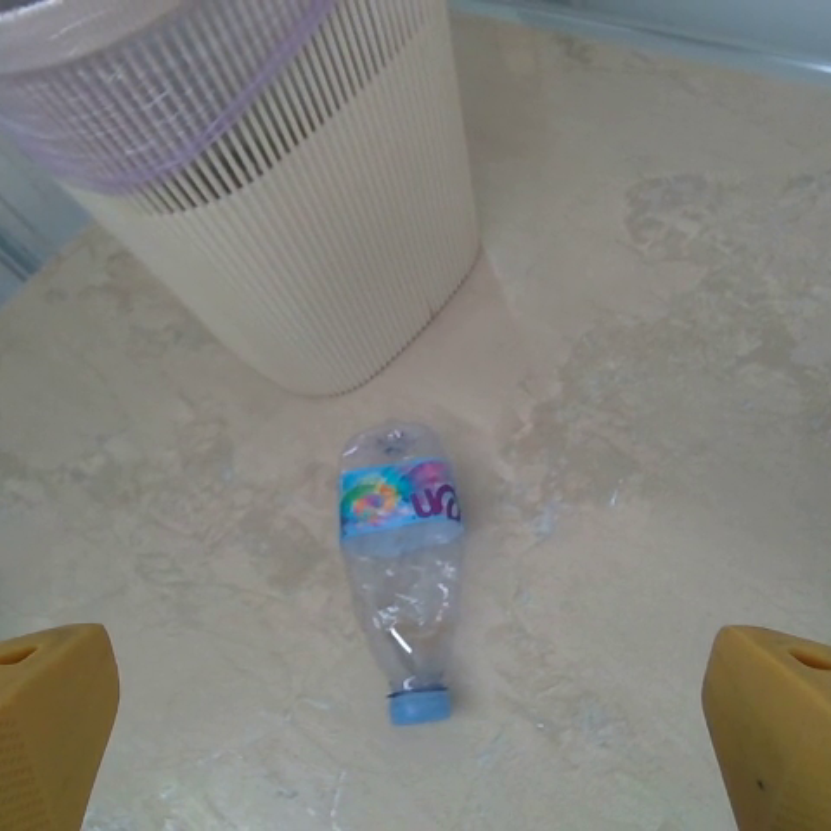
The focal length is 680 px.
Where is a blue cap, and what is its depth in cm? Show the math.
Position in the image: (414, 705)
Edges: (391, 710), (451, 703)
Size in the image = √((451 - 391)² + (710 - 703)²) = 60 px
Real size ≈ 3.1 cm
Depth = focal length × real size / size in the image = 680 × 3.1 / 60 = 35.1 cm
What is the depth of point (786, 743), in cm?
7.5
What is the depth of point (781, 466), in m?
0.384
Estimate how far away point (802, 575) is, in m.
0.355
